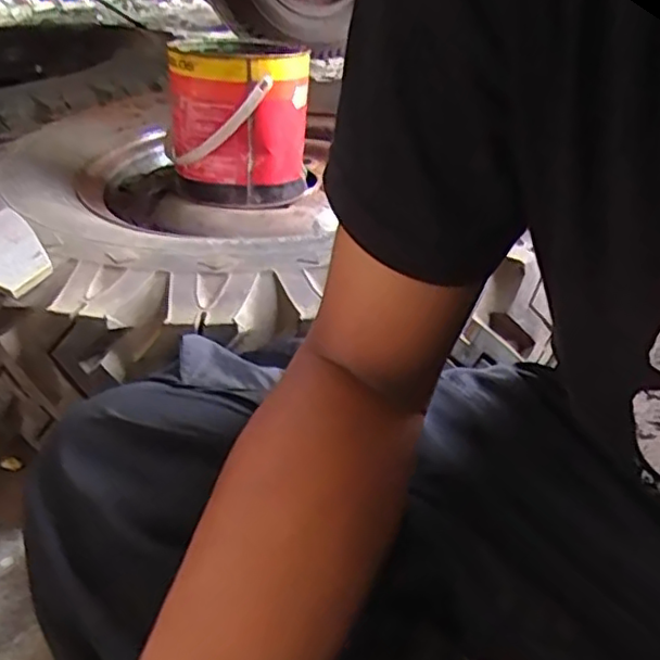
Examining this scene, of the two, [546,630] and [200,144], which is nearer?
[546,630]

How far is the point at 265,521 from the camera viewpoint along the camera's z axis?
0.305 metres

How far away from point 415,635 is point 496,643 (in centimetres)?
4.8

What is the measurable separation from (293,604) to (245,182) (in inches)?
21.28

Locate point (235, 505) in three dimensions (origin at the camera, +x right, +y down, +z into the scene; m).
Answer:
(-0.044, 0.081, 0.320)

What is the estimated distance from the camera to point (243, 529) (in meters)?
0.306

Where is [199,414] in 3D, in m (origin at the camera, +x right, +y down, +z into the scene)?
(-0.073, 0.047, 0.391)

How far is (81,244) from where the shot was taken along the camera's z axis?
61.0 centimetres

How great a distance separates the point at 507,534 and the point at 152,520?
19.1cm

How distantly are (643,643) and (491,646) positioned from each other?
8.0cm

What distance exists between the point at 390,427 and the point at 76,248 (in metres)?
0.377

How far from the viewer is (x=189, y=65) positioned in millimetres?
692

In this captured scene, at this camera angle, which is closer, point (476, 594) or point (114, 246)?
point (476, 594)

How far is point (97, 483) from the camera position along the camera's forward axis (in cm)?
36.3

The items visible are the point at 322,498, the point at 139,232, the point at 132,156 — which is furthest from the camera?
the point at 132,156

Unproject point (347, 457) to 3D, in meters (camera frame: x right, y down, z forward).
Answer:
(0.008, 0.061, 0.331)

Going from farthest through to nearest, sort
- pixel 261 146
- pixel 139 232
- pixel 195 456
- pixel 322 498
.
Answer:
pixel 261 146, pixel 139 232, pixel 195 456, pixel 322 498

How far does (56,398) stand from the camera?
0.592 metres

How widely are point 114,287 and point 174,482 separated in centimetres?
25.0

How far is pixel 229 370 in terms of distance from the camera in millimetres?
441

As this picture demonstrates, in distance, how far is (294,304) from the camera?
54.2 centimetres

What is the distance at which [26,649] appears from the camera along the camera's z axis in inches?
20.57

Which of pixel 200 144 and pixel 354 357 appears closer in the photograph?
pixel 354 357
